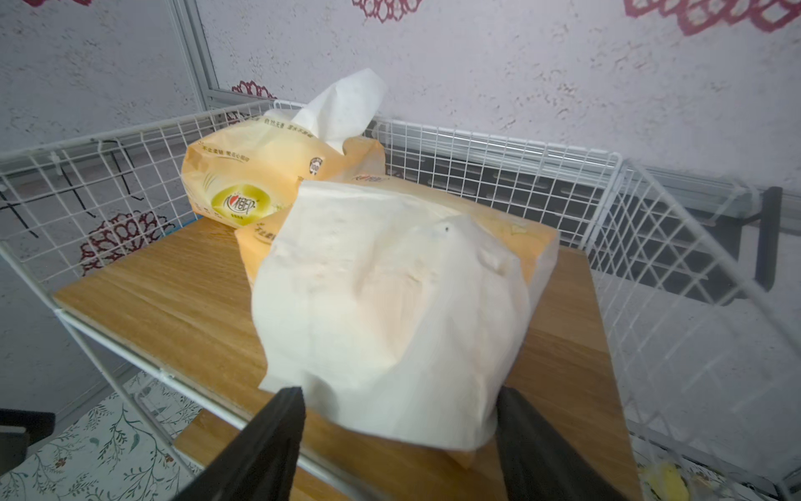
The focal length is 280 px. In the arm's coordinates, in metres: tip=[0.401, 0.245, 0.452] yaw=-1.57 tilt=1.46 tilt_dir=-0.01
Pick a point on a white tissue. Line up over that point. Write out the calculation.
White tissue: pixel (338, 115)
Spot straight below the gripper: (398, 405)
Gap right in the image: about -0.048 m
Gap up in the image: about 0.177 m
Image right, in the arm's axes = (cos(yaw), sin(yaw)) = (cos(-1.57), sin(-1.57)) = (0.001, -1.000)
Image up, in the arm's axes = (-sin(yaw), cos(yaw)) = (1.000, 0.001)
Move = gap right * image right + gap up * image up = -0.048 * (0.001, -1.000) + 0.177 * (1.000, 0.001) = (0.177, 0.048) m
Target = tip + move = (0.401, 0.245) + (0.177, 0.048) = (0.578, 0.293) m
Length of the move = sqrt(0.177^2 + 0.048^2) = 0.183 m
Lined up to begin with (within 0.02 m)? 0.183 >= 0.02, so no
